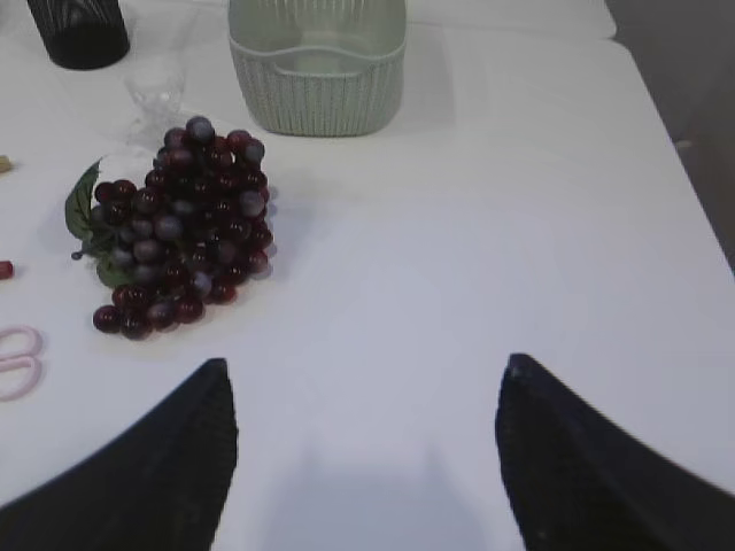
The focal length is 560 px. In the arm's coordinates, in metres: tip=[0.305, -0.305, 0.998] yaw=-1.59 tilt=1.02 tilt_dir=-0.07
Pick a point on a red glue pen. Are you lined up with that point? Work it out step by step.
Red glue pen: pixel (6, 270)
Where the gripper would land if lowered straight down: (322, 532)
Gap right in the picture: about -0.226 m
Gap up in the picture: about 0.171 m
Picture right, in the arm's axes = (cos(yaw), sin(yaw)) = (cos(-1.59), sin(-1.59)) = (-0.019, -1.000)
Picture up, in the arm's axes = (-sin(yaw), cos(yaw)) = (1.000, -0.019)
Move = gap right * picture right + gap up * picture up = -0.226 * (-0.019, -1.000) + 0.171 * (1.000, -0.019) = (0.175, 0.223) m
Target = tip + move = (0.305, -0.305) + (0.175, 0.223) = (0.480, -0.082) m
Length of the move = sqrt(0.175^2 + 0.223^2) = 0.283 m
Lined up (within 0.02 m)? 0.283 >= 0.02, so no
